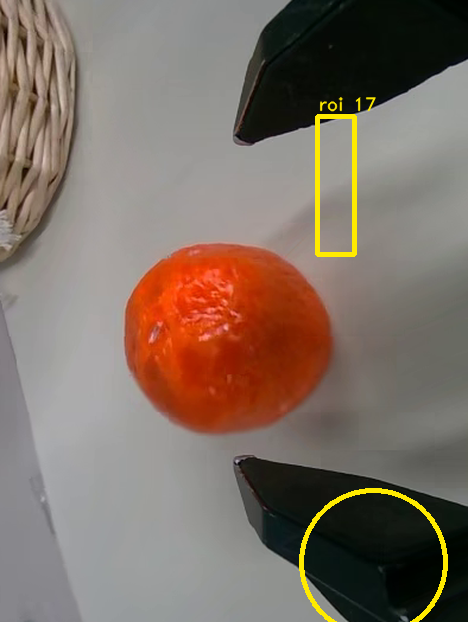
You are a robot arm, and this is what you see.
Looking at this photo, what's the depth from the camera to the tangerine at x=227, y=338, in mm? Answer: 137 mm
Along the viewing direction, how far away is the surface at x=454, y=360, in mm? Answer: 154 mm
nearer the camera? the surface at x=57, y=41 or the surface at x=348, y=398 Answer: the surface at x=348, y=398
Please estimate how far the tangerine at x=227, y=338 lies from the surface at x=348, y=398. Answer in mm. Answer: 63 mm
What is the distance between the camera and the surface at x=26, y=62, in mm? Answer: 254 mm
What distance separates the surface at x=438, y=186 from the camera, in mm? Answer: 160 mm
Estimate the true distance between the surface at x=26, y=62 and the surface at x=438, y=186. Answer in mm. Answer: 223 mm
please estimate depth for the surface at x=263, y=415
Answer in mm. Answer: 152 mm
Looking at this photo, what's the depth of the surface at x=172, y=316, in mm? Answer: 140 mm
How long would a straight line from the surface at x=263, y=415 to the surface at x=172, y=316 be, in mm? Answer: 44 mm
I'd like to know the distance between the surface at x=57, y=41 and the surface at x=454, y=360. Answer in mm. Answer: 273 mm
